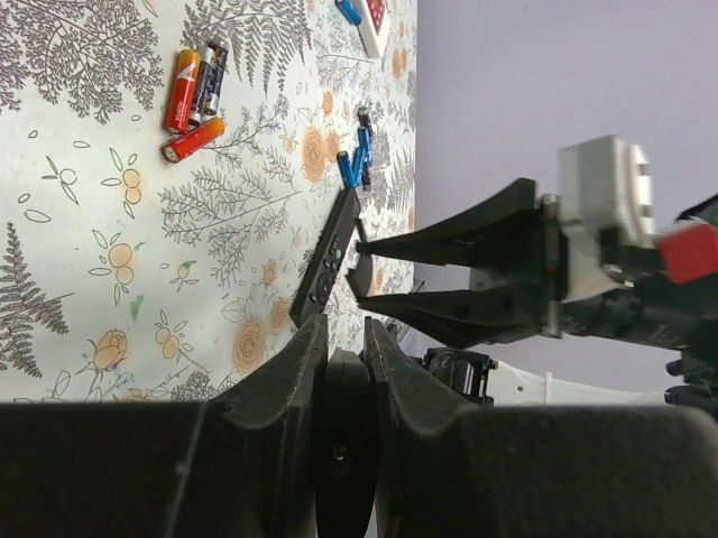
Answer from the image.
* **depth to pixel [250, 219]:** 0.300 metres
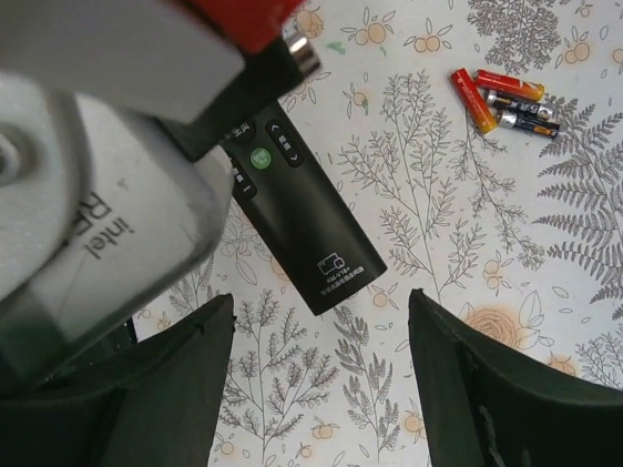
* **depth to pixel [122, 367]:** 0.084 metres
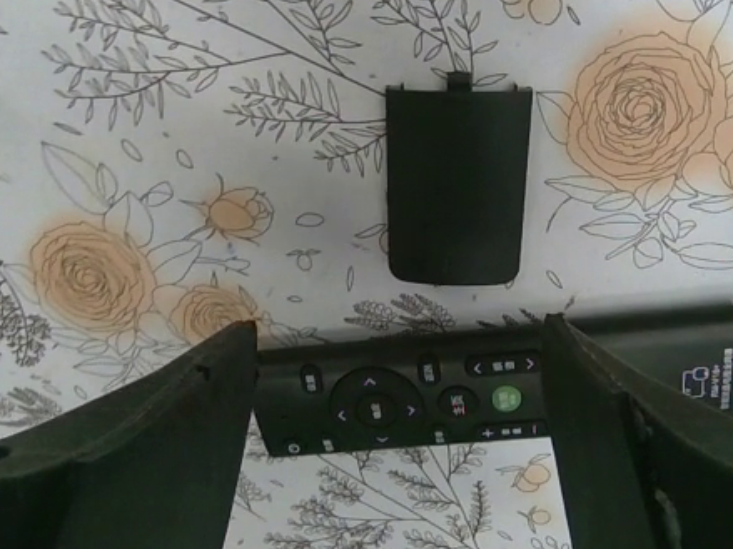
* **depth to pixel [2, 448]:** 0.082 metres
